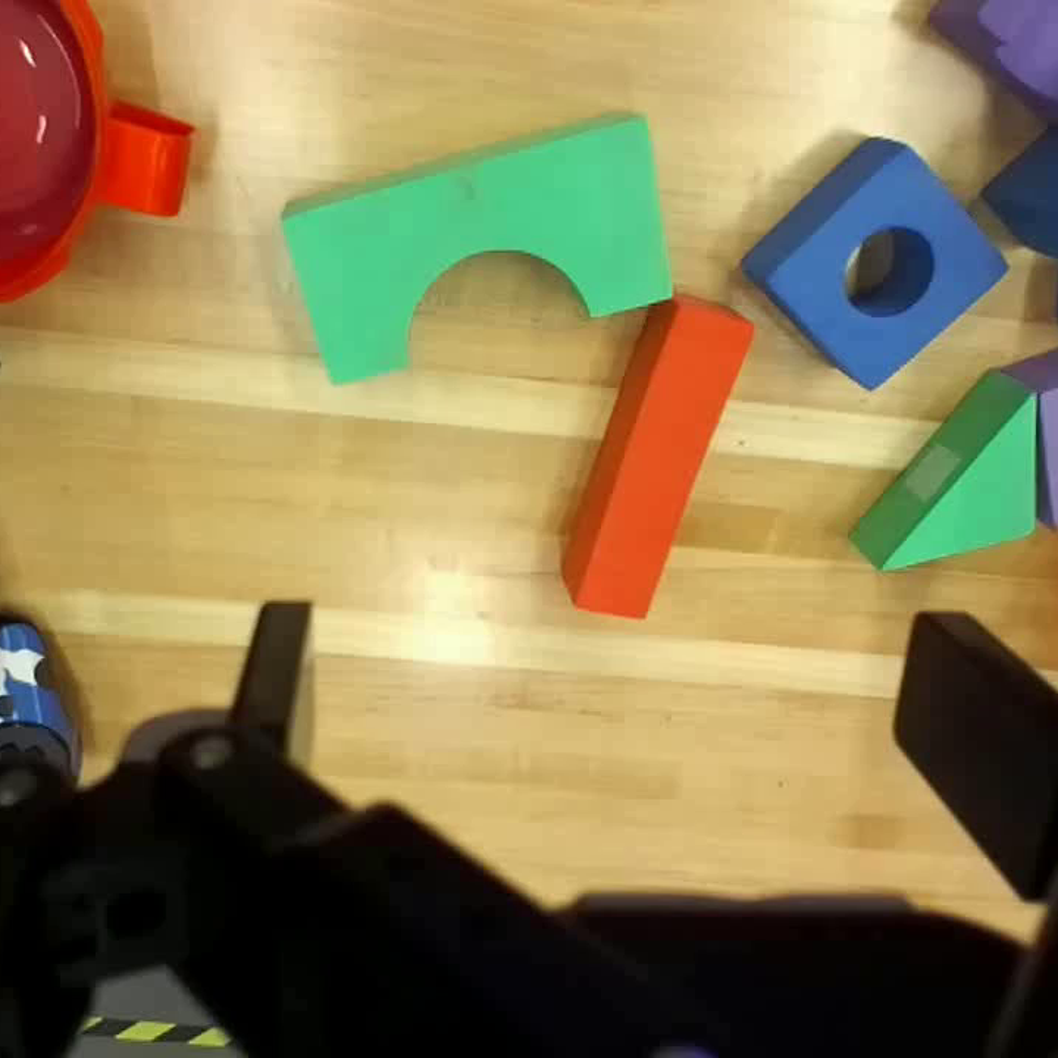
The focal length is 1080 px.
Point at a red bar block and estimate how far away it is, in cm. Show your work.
Position in the image: (697, 335)
Edges: (591, 611), (709, 303)
Size in pixels = sqrt((709 - 591)^2 + (611 - 303)^2) = 330 px
Actual size ≈ 14.9 cm
Distance from the camera = focal length * actual size / size in pixels = 1080 * 14.9 / 330 = 48.8 cm
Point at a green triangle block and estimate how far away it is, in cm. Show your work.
Position in the image: (951, 509)
Edges: (912, 565), (1037, 418)
Size in pixels = sqrt((1037 - 912)^2 + (565 - 418)^2) = 193 px
Actual size ≈ 8.5 cm
Distance from the camera = focal length * actual size / size in pixels = 1080 * 8.5 / 193 = 47.6 cm
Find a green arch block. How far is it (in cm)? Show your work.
Position in the image: (547, 196)
Edges: (303, 294), (658, 202)
Size in pixels = sqrt((658 - 303)^2 + (294 - 202)^2) = 367 px
Actual size ≈ 14.9 cm
Distance from the camera = focal length * actual size / size in pixels = 1080 * 14.9 / 367 = 43.8 cm
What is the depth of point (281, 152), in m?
0.456
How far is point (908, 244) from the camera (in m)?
0.461
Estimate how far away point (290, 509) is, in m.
0.522
